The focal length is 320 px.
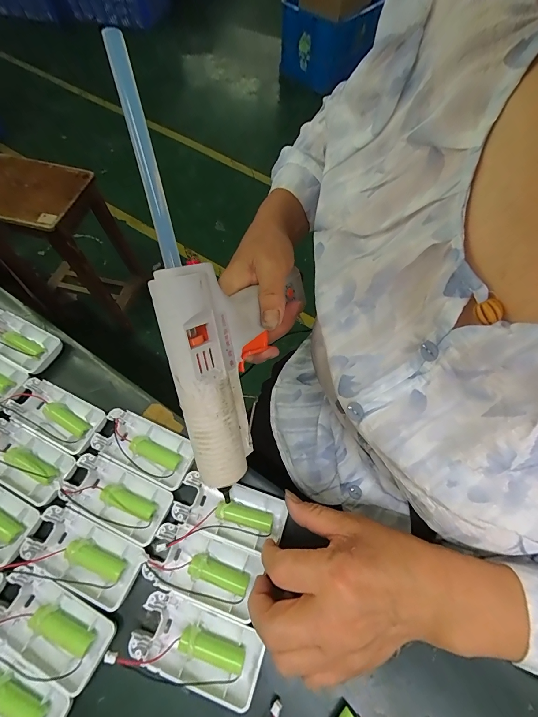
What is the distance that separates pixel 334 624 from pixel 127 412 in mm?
239

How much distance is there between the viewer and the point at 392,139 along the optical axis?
225 millimetres

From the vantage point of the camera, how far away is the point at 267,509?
0.287m

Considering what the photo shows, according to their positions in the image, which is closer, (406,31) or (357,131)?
(406,31)

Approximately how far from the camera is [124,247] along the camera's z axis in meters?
1.187

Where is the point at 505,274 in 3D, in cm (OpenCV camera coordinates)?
(12.7, -4.5, 17.3)

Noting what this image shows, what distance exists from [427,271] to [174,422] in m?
0.258

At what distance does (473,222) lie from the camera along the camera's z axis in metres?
0.179

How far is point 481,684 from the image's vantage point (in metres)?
0.244

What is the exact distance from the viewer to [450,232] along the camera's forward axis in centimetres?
18.8

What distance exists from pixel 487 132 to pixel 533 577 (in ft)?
0.929

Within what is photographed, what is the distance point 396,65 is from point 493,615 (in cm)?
35.8

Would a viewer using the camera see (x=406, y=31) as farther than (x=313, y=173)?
No

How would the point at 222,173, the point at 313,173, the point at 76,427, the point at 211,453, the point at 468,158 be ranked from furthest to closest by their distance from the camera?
1. the point at 222,173
2. the point at 313,173
3. the point at 76,427
4. the point at 211,453
5. the point at 468,158

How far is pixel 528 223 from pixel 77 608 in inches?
15.38

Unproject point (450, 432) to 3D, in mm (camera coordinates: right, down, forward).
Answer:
(116, 47, 205)

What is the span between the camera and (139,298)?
110.3 centimetres

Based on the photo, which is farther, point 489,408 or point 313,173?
point 313,173

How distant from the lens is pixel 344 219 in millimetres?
249

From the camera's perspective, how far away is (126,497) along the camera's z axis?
11.02 inches

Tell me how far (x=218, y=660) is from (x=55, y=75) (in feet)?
6.307

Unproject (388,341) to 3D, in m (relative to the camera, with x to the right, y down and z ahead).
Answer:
(0.087, -0.012, 0.234)

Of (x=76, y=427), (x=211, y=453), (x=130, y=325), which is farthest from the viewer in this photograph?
(x=130, y=325)
